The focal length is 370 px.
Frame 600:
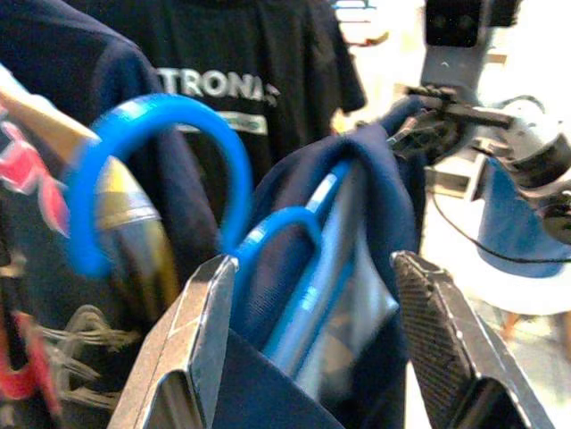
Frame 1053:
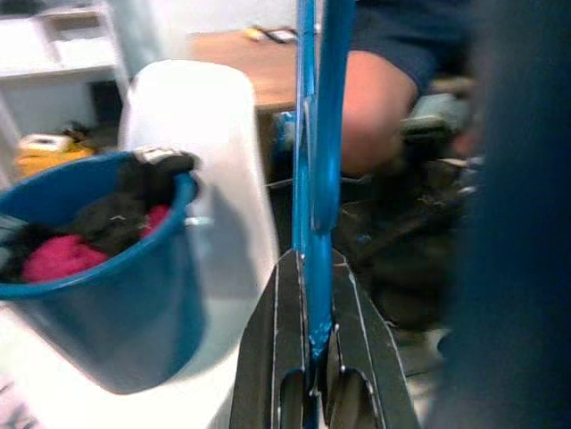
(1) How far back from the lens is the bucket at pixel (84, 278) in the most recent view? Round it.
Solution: 40cm
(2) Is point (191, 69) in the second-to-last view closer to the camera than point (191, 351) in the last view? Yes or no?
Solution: yes
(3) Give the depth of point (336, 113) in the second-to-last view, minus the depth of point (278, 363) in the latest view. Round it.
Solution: 56cm
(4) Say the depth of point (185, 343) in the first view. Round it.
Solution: 7cm
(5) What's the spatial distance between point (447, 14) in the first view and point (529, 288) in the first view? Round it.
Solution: 89cm
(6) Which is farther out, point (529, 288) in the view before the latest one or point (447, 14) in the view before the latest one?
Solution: point (529, 288) in the view before the latest one
